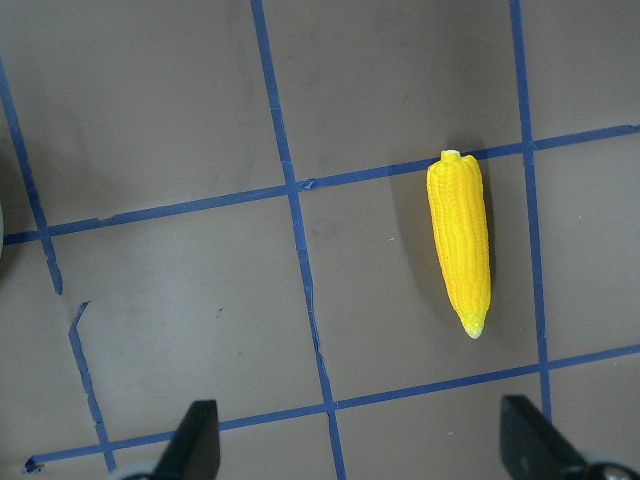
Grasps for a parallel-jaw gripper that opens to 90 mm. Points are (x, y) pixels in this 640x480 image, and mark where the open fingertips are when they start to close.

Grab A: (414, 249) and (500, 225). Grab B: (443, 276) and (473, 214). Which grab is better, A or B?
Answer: A

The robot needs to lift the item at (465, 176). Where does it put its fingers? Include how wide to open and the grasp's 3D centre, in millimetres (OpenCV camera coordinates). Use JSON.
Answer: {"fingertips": [[424, 252], [491, 238]], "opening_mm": 69, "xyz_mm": [137, 4, 463]}

